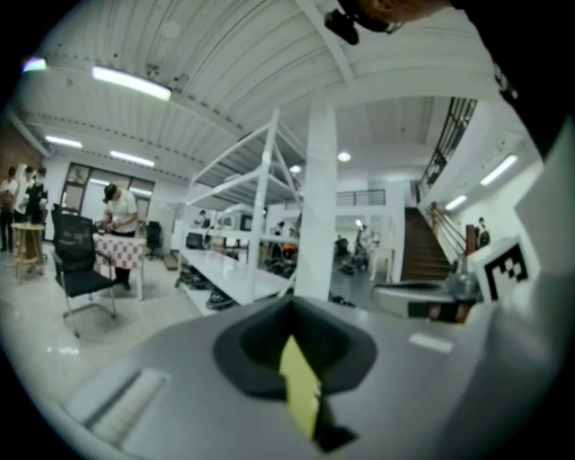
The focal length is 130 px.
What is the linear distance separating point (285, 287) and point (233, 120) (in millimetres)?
2595

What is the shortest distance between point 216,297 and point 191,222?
4.100 metres

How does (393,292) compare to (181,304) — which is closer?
(393,292)

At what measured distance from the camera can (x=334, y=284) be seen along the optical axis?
2.494m

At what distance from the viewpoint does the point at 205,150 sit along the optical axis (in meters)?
2.646

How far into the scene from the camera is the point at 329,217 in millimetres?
1100

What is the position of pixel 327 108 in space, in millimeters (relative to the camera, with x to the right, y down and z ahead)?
(420, -1287, 1124)

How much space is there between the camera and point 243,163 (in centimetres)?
146.6

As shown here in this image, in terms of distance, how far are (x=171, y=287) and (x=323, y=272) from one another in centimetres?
239.9

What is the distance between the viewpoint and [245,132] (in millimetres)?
2100

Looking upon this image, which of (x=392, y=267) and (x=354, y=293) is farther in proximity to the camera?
(x=392, y=267)

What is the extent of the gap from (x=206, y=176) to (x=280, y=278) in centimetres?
182.6

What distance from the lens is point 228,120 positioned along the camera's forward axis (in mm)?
1808

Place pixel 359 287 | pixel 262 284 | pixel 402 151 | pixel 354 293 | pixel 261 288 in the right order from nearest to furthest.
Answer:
1. pixel 261 288
2. pixel 262 284
3. pixel 354 293
4. pixel 359 287
5. pixel 402 151

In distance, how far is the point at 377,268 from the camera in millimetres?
3270

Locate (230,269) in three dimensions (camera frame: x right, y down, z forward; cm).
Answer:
(-64.0, 44.5, 141.3)

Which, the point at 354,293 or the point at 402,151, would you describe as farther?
the point at 402,151

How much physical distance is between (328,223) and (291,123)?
1.890 m

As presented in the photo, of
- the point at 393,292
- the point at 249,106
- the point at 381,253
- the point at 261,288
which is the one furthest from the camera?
the point at 381,253

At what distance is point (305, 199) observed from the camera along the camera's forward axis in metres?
1.118

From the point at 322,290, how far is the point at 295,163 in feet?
4.261

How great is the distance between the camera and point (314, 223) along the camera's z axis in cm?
105.3

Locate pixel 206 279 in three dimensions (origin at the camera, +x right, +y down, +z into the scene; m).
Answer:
(-1.127, 0.700, 1.643)
